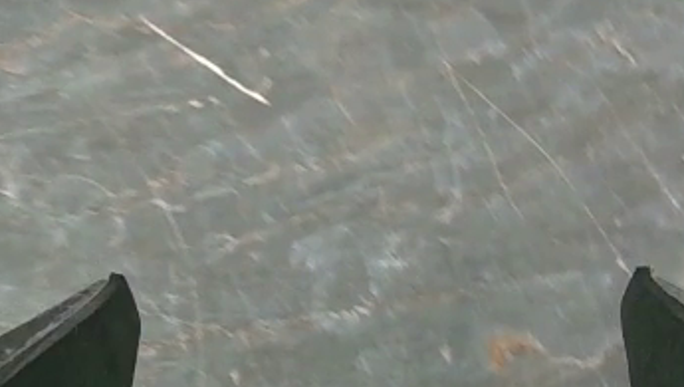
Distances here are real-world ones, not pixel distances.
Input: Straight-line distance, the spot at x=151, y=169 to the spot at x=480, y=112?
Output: I get 0.129 metres.
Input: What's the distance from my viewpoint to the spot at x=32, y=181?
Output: That's 0.330 metres.
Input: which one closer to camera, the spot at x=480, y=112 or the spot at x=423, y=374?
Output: The spot at x=423, y=374 is in front.
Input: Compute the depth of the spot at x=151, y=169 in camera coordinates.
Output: That's 0.331 metres.
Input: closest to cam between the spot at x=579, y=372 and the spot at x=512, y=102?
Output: The nearer one is the spot at x=579, y=372.
